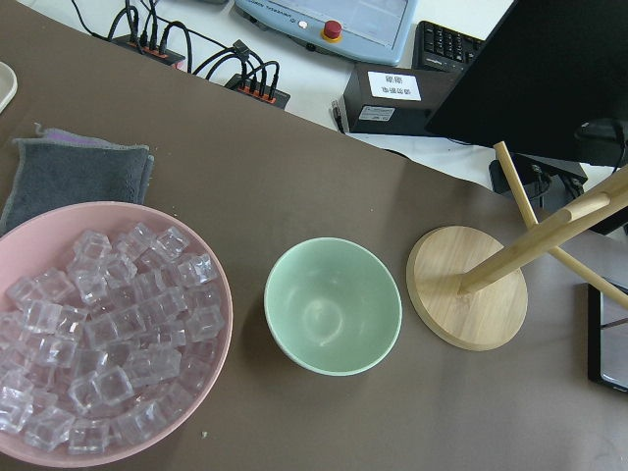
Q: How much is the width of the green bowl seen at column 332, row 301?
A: 0.132 m.
